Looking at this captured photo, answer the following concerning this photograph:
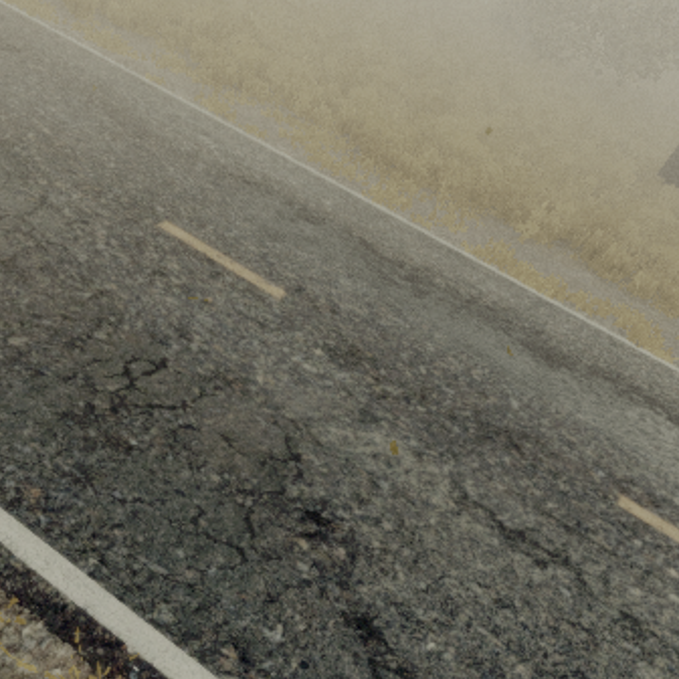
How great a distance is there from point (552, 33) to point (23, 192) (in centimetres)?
2306

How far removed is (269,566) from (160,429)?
1.28 meters

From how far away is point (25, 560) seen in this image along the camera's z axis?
10.8 feet

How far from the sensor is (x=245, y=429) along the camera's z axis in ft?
15.5

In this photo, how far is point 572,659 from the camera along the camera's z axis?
417 cm

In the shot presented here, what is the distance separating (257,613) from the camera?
11.7 feet

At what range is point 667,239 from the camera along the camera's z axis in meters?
13.5

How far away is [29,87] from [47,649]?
7.46 m

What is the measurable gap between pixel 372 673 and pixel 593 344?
5.85 m

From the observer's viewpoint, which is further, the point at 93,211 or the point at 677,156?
the point at 677,156

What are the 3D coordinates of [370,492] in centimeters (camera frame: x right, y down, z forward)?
(21, 113, 470)

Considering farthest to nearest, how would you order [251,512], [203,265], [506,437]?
[203,265]
[506,437]
[251,512]

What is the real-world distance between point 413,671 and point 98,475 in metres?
2.29

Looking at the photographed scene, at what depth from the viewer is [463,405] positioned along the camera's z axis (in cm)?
607

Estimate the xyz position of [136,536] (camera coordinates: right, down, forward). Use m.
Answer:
(-1.24, 1.20, 3.66)

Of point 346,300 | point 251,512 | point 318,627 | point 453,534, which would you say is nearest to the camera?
point 318,627

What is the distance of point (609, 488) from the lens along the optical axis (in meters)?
5.87

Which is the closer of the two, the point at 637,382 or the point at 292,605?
the point at 292,605

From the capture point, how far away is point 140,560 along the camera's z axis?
3.55 meters

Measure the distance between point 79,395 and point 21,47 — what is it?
7208mm

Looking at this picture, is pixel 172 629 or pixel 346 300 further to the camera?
pixel 346 300

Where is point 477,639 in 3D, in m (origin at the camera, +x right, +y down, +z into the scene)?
(0.87, 1.91, 4.01)

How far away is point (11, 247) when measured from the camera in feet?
17.8
